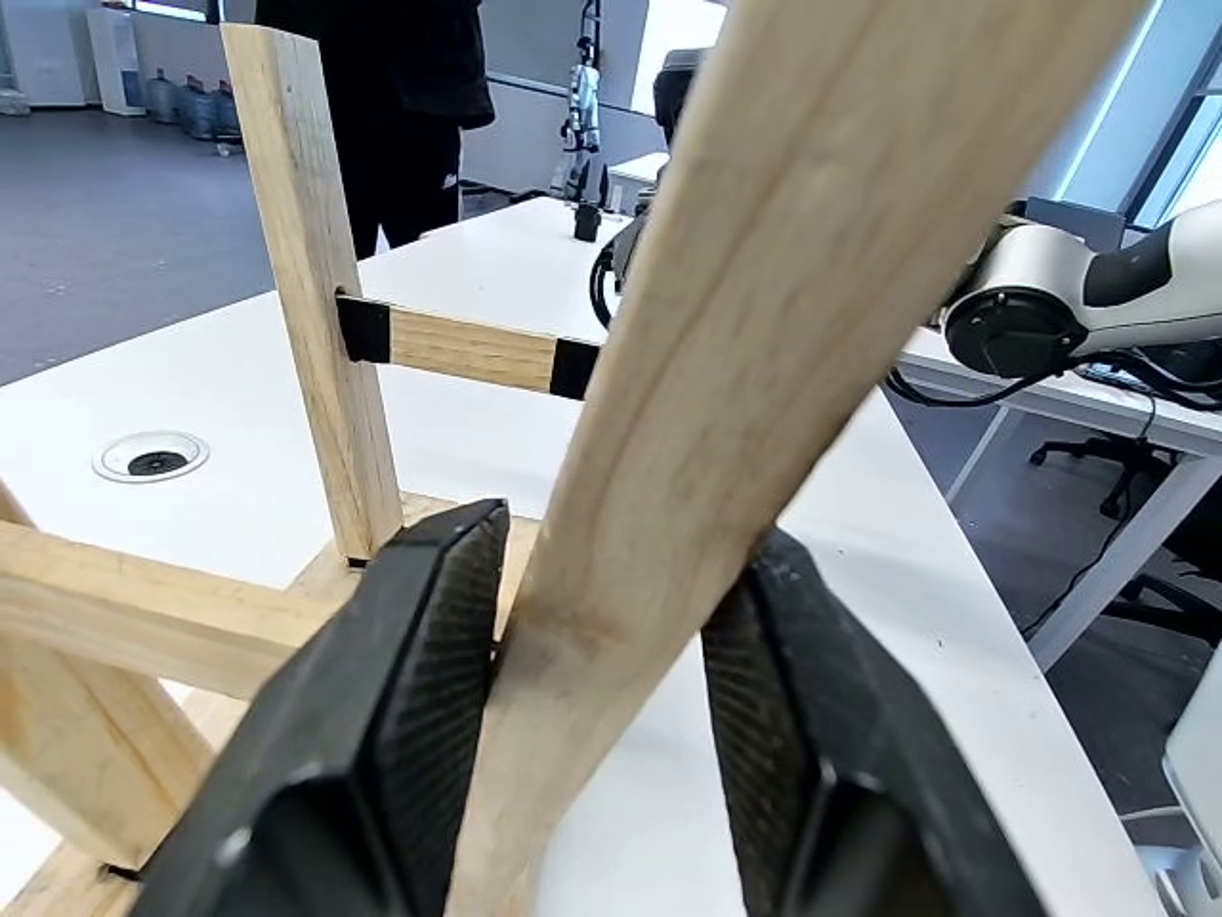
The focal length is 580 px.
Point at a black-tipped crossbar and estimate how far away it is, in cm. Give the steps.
Pixel: (466, 346)
Opposite edges: (458, 377), (468, 321)
Apparent size = √((468 − 458)² + (377 − 321)²) = 57 px
Physical size ≈ 2.2 cm
Depth = focal length × physical size / apparent size = 580 × 2.2 / 57 = 22.4 cm
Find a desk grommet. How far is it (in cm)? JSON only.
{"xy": [151, 455], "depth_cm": 35.9}
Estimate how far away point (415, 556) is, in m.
0.072
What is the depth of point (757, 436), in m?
0.062
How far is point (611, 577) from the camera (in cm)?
7.2
